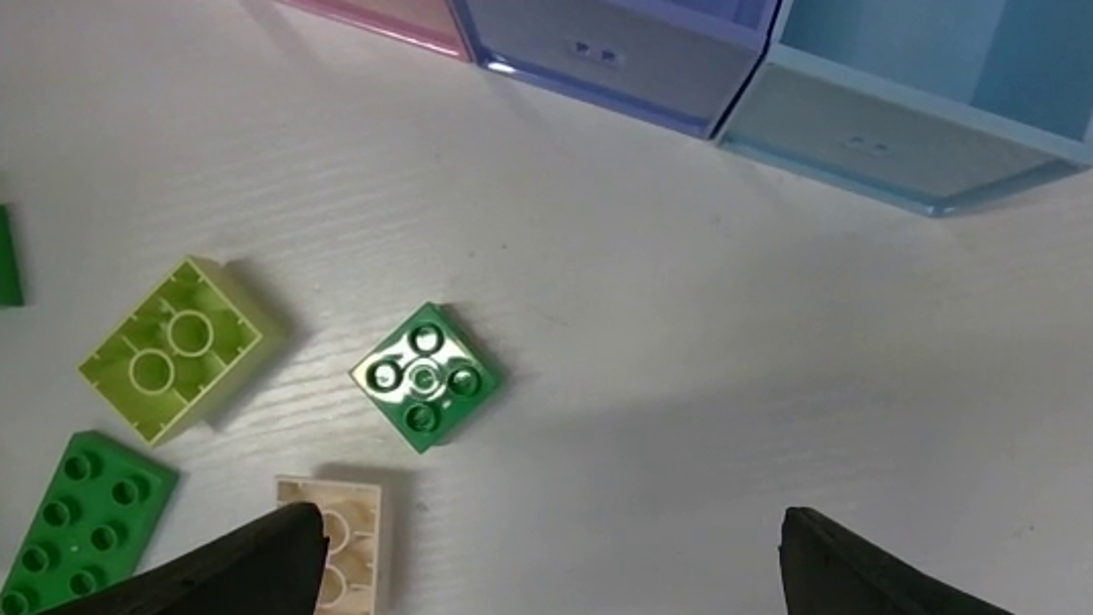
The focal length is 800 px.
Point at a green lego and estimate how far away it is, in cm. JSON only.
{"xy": [426, 377], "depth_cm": 22.9}
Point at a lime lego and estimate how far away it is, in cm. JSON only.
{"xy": [176, 345], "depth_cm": 22.5}
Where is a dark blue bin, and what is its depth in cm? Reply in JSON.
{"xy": [603, 33], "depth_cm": 18.6}
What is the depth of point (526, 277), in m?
0.244
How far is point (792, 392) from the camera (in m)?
0.247
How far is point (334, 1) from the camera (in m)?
0.228
